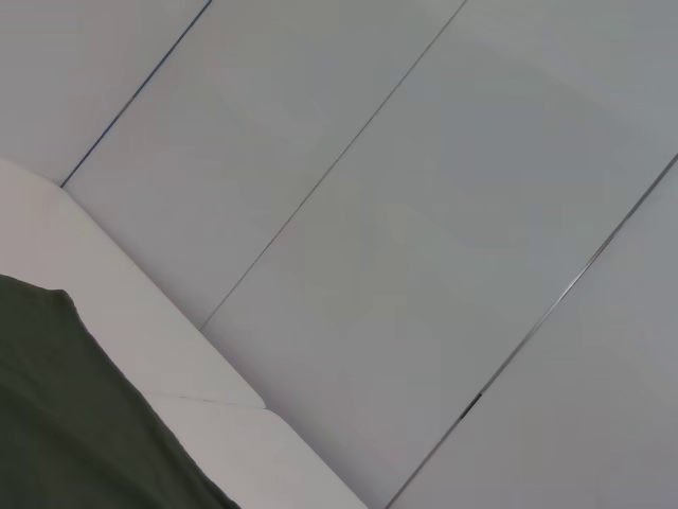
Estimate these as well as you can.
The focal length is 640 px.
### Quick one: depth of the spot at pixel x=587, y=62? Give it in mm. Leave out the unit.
921

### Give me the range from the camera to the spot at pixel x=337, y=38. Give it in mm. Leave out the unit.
1056

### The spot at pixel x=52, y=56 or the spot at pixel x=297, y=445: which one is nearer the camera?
spot at pixel x=297, y=445

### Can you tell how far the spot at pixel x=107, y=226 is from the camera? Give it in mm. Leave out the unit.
1116

